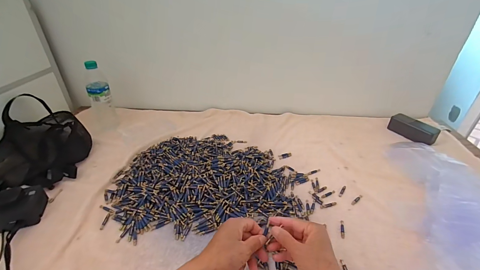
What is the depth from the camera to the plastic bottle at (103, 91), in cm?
76.3
